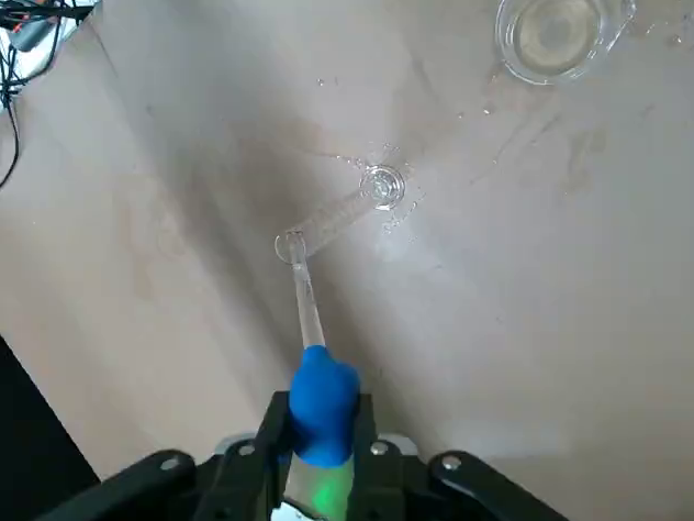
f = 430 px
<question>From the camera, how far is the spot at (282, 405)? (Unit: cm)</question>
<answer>13.7 centimeters.</answer>
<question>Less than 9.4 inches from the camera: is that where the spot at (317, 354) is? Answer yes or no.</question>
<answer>Yes.</answer>
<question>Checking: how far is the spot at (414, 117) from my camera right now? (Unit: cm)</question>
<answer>51.4 centimeters.</answer>
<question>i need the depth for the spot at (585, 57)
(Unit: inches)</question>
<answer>16.8 inches.</answer>
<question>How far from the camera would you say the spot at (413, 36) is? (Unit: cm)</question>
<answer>48.3 centimeters.</answer>
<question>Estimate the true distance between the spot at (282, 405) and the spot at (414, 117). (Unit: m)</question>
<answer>0.449 meters.</answer>
